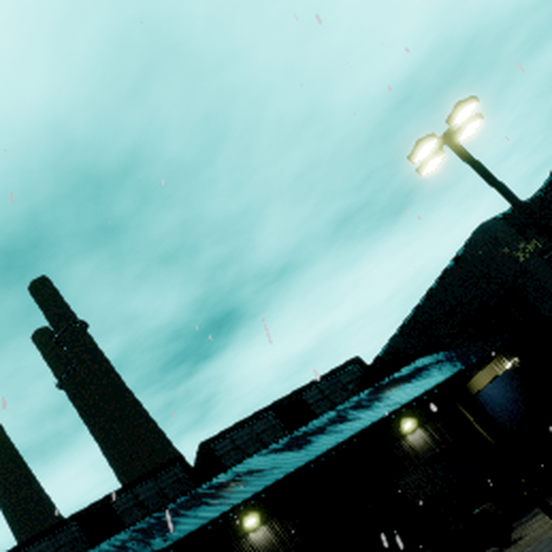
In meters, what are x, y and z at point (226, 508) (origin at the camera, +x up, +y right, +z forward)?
(-8.24, -1.71, 23.08)

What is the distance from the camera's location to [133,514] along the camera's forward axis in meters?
30.6

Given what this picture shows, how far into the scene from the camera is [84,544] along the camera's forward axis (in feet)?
95.2

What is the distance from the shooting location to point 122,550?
2346 centimetres

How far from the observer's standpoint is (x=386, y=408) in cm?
2827

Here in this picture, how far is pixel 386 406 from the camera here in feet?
94.2

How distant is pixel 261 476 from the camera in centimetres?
2589

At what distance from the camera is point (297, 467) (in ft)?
80.8

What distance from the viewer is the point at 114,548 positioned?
963 inches

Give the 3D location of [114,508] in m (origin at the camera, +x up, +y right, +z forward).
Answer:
(-11.18, -7.66, 30.39)

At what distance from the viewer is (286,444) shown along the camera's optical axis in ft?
99.1
